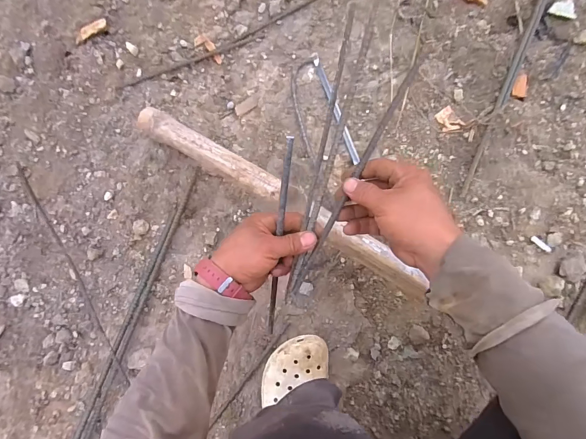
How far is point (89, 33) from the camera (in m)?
0.679
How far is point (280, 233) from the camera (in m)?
0.409
